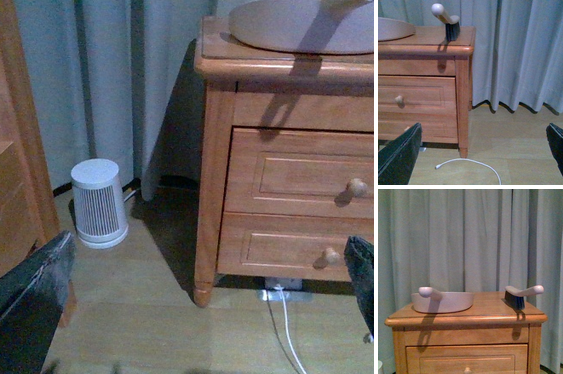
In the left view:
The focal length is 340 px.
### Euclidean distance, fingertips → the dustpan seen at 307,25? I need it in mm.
about 367 millimeters

